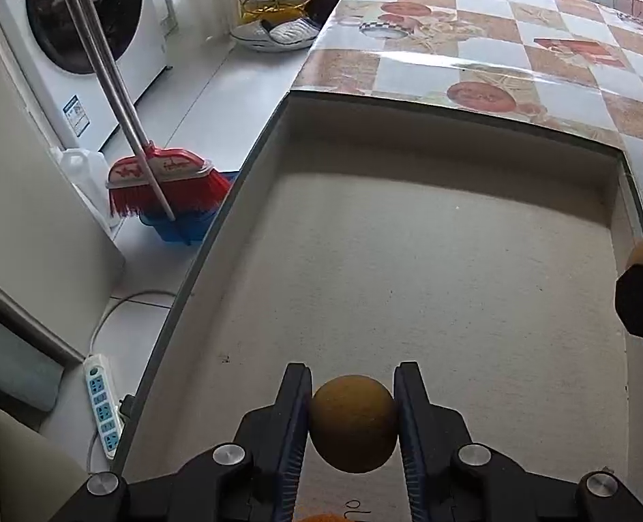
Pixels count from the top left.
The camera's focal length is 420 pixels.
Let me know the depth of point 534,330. 17.7 cm
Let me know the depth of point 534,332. 17.7 cm
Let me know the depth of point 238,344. 18.6 cm
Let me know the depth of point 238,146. 112.3 cm
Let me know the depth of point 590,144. 20.4 cm
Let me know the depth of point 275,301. 19.7 cm
